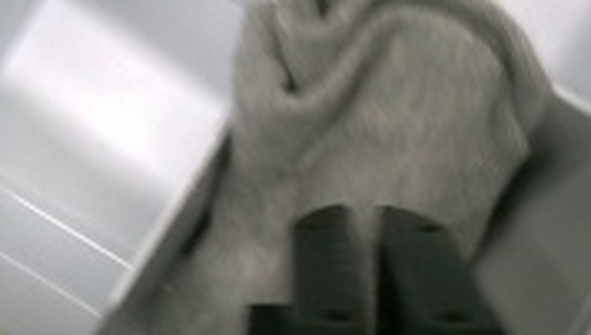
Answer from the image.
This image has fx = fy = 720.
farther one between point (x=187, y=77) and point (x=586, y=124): point (x=187, y=77)
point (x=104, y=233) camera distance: 0.171 m
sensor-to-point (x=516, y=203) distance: 0.157 m
